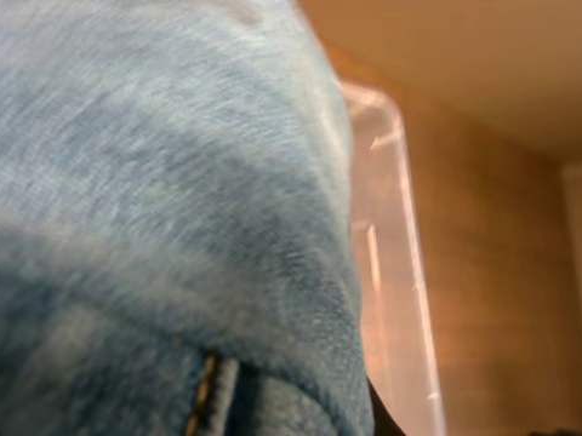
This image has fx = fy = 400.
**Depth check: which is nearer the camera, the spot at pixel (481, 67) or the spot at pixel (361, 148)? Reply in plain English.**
Should be the spot at pixel (361, 148).

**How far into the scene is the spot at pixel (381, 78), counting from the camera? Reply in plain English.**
The depth is 21.5 inches.

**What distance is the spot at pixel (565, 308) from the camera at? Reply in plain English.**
It's roughly 27.9 inches from the lens.

